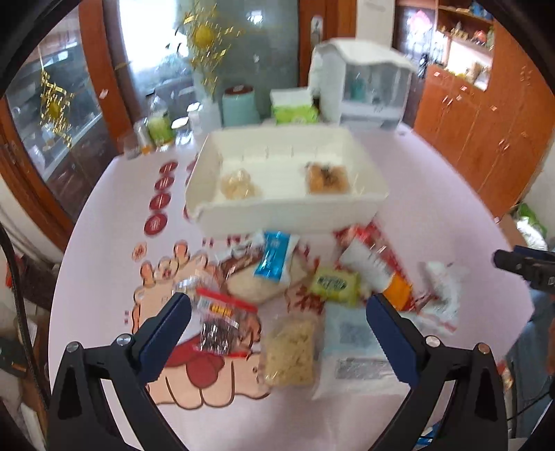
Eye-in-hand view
> Please report the distance between the lens and the point at (369,223). Measure in cm. Return JSON.
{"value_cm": 36.2}
> In terms of depth, which comes first from the camera: the pale bread-like pack @ (253,288) or the pink table @ (433,194)? Return JSON.
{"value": "pale bread-like pack"}
> Which object has the greater depth, the point at (229,94) or the point at (350,323)? Return JSON.
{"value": "point at (229,94)"}
> Which one is deeper in the image, the point at (415,135) or the point at (369,212)? Return JSON.
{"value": "point at (415,135)"}
> Estimate depth: the point at (373,136). Measure in cm. Return JSON.
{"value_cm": 57.2}
> Please tell me the depth of the point at (111,196) as seen from the camera. Measure in cm. Return JSON.
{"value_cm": 44.4}
